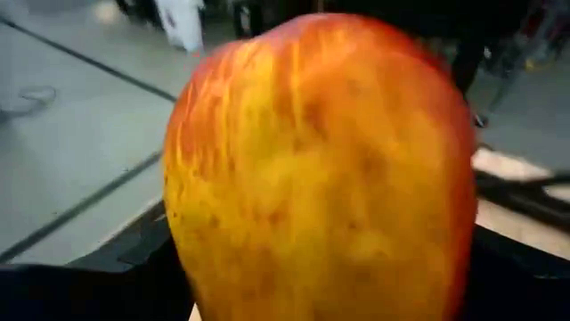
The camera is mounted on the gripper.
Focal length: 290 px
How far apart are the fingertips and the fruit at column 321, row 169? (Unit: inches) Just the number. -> 2.2
